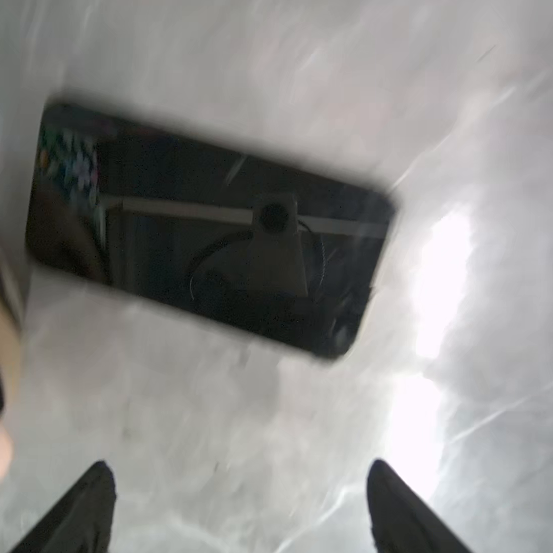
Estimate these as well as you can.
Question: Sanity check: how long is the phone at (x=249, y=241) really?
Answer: Approximately 153 mm

